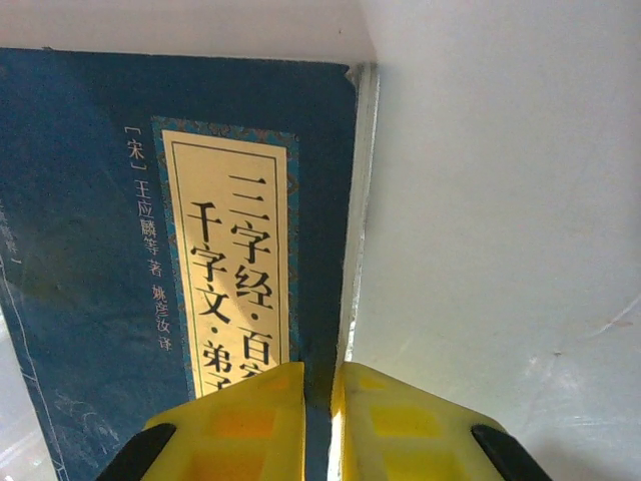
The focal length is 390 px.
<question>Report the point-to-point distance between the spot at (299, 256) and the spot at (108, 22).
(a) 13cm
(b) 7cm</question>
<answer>(b) 7cm</answer>
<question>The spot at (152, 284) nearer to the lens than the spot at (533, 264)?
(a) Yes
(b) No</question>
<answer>(b) No</answer>
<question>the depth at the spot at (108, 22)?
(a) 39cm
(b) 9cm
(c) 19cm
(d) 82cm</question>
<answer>(b) 9cm</answer>
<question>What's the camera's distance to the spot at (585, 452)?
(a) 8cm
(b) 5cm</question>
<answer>(a) 8cm</answer>
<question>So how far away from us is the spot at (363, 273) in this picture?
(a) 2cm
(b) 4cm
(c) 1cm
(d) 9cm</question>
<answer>(d) 9cm</answer>
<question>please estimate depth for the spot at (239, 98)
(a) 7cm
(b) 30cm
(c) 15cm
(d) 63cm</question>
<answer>(a) 7cm</answer>
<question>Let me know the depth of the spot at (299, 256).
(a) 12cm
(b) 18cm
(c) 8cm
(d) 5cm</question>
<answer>(c) 8cm</answer>
